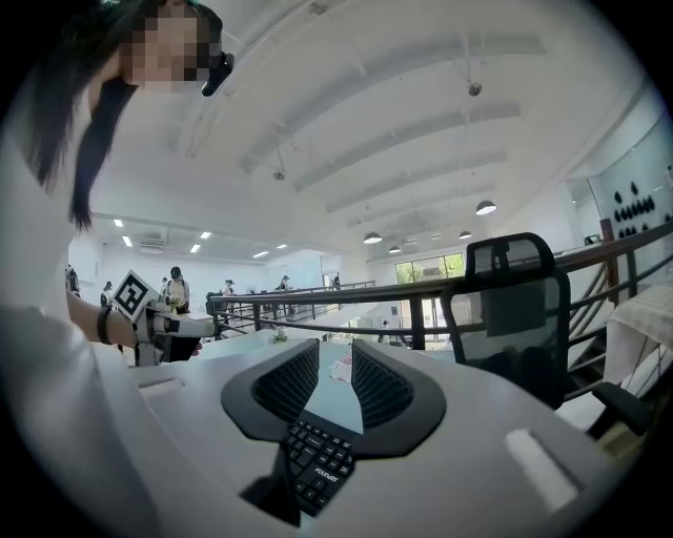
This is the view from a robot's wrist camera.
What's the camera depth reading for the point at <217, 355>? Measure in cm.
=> 58
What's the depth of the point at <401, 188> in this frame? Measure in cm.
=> 362
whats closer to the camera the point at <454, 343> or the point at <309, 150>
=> point at <454, 343>
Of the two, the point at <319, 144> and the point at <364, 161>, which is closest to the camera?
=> point at <319, 144>
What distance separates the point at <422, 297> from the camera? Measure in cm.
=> 65
